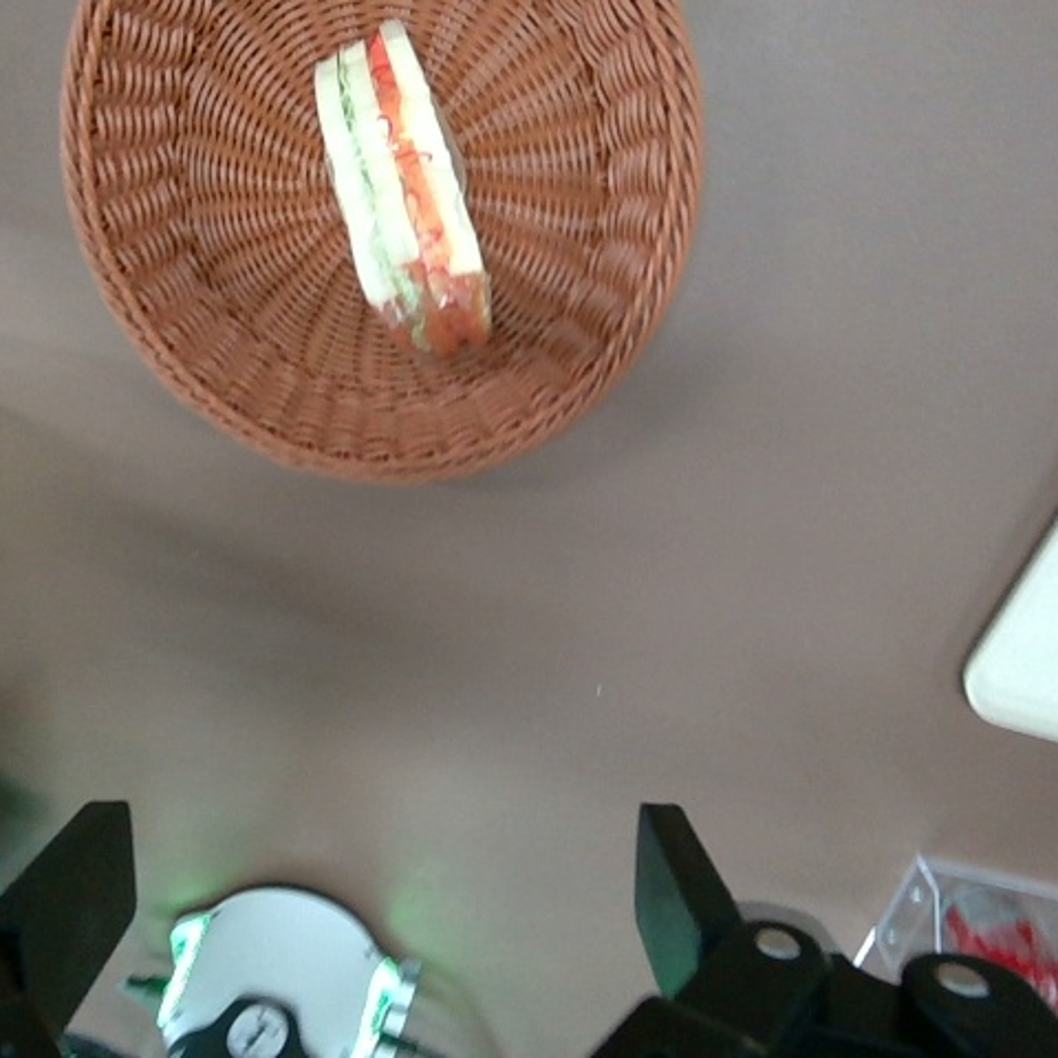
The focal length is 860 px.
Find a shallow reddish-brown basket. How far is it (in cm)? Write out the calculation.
Location: (208, 219)
Edges: (82, 240), (688, 240)
Size in the image = 688 - 82 = 606 px
Physical size ~ 28.9 cm
Distance from the camera = focal length * physical size / size in the image = 860 * 28.9 / 606 = 41.0 cm
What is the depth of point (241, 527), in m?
0.536
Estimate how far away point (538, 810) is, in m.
0.609
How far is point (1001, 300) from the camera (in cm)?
43.3
